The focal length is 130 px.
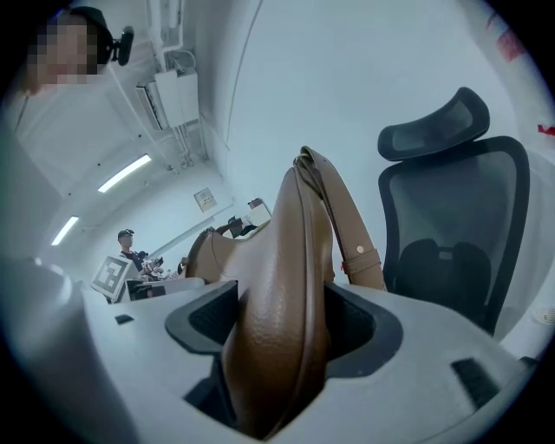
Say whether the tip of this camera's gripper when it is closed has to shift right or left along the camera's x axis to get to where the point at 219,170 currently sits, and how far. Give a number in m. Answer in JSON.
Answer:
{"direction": "left", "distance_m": 1.608}

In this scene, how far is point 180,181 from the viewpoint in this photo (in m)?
3.021

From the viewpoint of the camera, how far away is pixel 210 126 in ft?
6.285

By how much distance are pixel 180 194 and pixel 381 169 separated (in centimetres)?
407.3

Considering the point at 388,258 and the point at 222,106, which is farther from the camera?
the point at 222,106

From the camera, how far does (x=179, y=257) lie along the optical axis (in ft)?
9.675

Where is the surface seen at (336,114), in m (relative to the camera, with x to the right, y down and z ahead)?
(0.262, -0.483, 0.482)

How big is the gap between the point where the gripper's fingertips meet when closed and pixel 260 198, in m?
1.783

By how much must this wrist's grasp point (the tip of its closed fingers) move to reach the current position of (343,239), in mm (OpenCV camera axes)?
(59, -36, -7)

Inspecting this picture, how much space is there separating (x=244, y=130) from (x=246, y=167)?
539 millimetres

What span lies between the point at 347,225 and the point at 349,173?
25.03 inches

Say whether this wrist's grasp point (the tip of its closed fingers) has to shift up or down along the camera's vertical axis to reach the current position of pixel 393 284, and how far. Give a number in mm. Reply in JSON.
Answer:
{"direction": "down", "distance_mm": 189}

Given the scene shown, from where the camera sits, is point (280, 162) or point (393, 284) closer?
point (393, 284)

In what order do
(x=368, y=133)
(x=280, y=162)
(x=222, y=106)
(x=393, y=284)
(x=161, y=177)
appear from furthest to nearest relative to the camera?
1. (x=161, y=177)
2. (x=222, y=106)
3. (x=280, y=162)
4. (x=368, y=133)
5. (x=393, y=284)

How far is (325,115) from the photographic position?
52.8 cm

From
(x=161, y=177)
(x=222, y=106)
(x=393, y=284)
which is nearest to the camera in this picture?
(x=393, y=284)

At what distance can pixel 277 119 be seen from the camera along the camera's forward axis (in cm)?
78.5

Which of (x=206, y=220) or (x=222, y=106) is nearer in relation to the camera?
(x=222, y=106)

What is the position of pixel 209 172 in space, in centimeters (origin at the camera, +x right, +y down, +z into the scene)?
(-203.6, -133.0, 338.2)

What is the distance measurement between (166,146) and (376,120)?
351.0 cm

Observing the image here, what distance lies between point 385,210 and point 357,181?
0.222 meters

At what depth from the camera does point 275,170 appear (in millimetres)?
1161

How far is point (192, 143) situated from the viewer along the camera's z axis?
2511mm

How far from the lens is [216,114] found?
5.122 feet

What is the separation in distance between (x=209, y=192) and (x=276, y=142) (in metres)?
3.130

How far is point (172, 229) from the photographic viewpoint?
289.8 centimetres

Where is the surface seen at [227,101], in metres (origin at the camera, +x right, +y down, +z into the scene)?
(-0.597, -1.334, 1.128)
